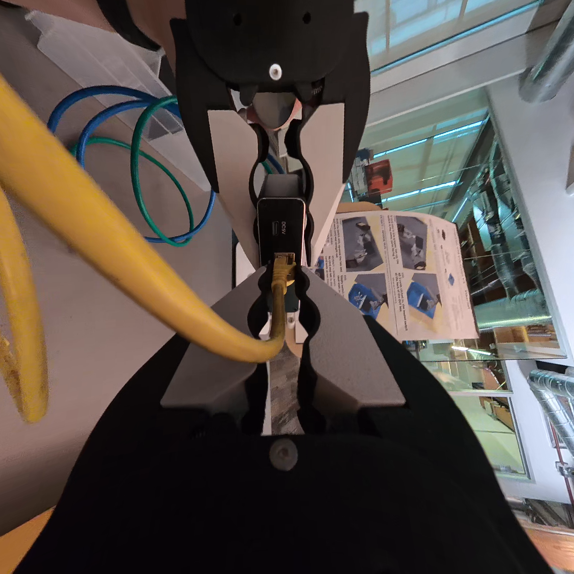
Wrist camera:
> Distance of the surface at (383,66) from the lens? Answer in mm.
2748 mm
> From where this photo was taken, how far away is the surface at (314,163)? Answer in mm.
140 mm
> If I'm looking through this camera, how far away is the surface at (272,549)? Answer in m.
0.039 m
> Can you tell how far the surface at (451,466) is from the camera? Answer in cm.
5.2 cm
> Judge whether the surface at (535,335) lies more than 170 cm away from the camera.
Yes
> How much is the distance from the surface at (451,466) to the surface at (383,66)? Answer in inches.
152.1 in
